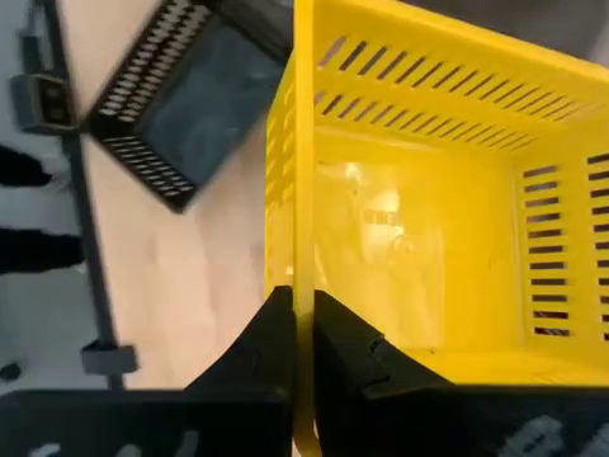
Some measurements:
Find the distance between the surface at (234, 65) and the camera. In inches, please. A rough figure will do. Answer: 14 inches
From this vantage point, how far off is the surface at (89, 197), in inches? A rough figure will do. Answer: 15 inches
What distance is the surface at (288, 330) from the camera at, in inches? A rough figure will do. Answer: 3 inches
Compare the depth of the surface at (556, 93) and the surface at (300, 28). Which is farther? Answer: the surface at (556, 93)
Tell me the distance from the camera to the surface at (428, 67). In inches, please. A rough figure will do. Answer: 6 inches
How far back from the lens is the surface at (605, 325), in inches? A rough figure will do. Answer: 7 inches
